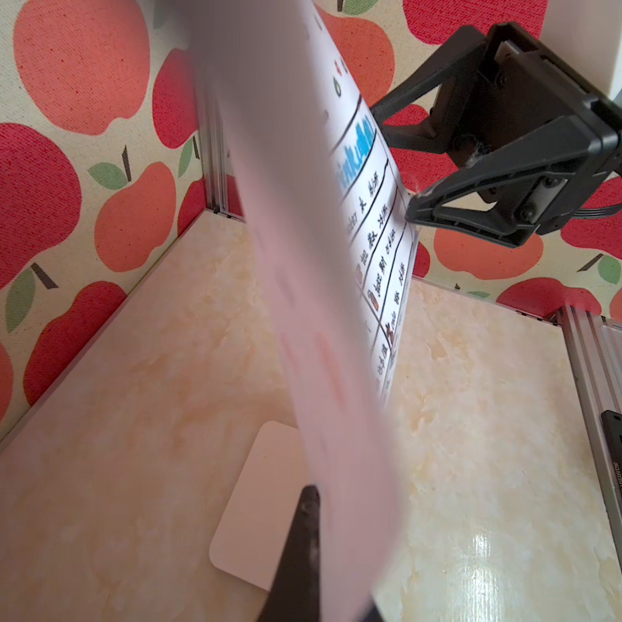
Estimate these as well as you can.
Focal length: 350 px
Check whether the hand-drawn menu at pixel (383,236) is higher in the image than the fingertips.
yes
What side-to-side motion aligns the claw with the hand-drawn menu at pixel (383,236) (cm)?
right: 2.8
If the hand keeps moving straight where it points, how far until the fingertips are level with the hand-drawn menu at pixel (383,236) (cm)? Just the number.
8.7
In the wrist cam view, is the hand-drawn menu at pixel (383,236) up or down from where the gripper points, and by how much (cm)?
up: 4.4
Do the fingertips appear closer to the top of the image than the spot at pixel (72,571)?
yes
